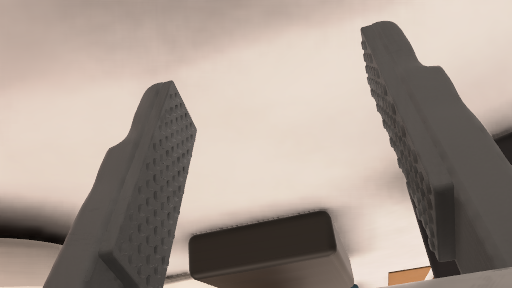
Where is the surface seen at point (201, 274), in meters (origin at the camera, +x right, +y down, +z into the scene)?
(-0.046, 0.111, 0.353)

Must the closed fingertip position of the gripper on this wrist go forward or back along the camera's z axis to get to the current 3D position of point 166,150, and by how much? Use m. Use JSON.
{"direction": "back", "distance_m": 0.024}

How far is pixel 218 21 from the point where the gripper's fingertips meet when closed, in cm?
2.7

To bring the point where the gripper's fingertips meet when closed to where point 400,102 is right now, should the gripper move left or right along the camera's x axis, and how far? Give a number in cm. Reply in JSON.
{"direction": "right", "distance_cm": 2.7}

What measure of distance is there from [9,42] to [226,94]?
0.280 feet

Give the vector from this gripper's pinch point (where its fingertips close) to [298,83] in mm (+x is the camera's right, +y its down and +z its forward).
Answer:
(14, -2, 42)

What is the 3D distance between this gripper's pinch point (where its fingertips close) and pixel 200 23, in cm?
3.1

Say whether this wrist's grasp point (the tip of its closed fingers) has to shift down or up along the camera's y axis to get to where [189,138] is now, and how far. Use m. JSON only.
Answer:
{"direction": "down", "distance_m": 0.023}

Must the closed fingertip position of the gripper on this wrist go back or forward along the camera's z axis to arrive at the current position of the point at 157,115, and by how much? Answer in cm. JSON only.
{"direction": "back", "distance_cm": 2.3}

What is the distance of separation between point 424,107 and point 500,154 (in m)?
0.019

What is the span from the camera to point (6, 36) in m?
0.143

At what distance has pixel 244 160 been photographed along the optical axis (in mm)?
251

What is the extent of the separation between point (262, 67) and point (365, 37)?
0.201ft

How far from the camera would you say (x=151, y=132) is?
0.114 metres

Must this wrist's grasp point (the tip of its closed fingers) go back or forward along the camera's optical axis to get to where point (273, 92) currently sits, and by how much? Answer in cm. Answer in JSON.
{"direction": "forward", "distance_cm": 4.6}

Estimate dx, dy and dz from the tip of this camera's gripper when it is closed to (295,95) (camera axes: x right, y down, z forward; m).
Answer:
(0.013, 0.002, 0.051)

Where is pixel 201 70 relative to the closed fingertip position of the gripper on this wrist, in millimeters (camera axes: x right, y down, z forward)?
(-28, -5, 27)

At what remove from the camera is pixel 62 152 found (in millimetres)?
217

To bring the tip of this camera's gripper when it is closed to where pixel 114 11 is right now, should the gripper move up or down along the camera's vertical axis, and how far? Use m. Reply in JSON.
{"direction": "up", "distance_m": 0.019}

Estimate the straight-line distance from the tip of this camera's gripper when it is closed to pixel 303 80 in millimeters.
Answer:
44
